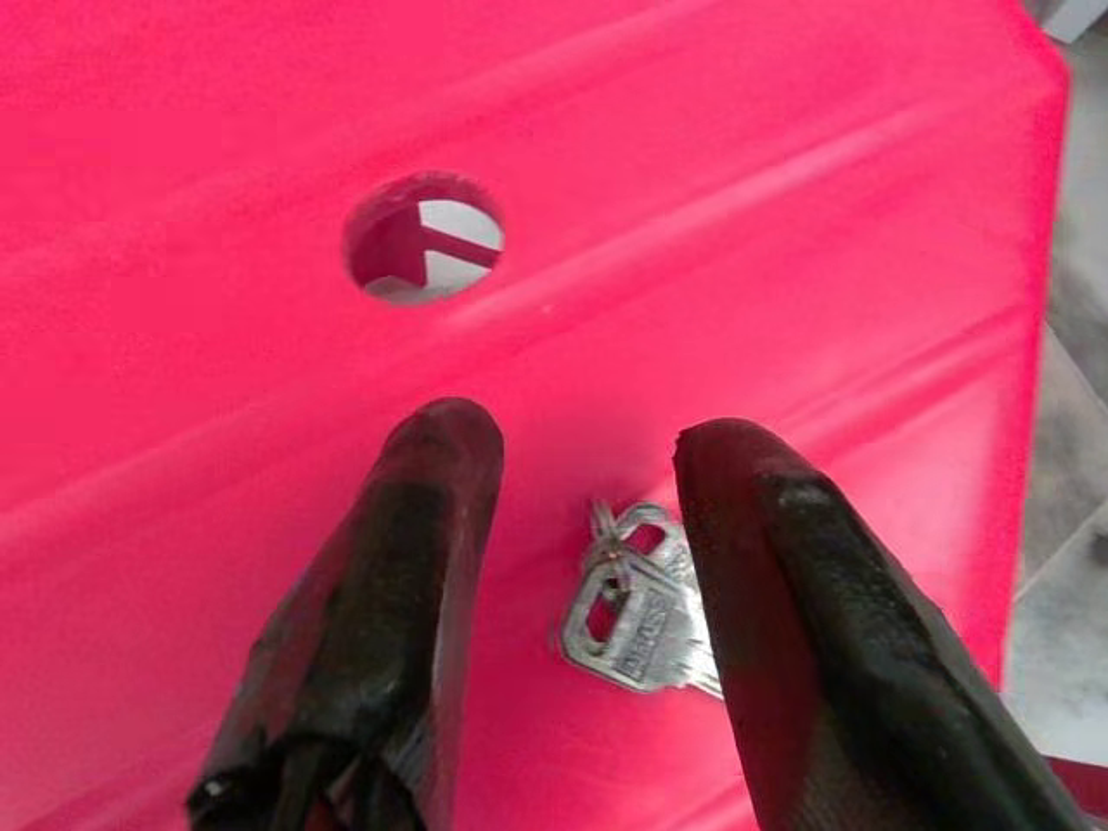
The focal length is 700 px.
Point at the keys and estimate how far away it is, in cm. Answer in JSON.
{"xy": [639, 611], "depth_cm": 10.8}
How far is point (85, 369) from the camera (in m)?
0.118
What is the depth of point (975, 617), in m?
0.130
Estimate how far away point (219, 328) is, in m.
0.126
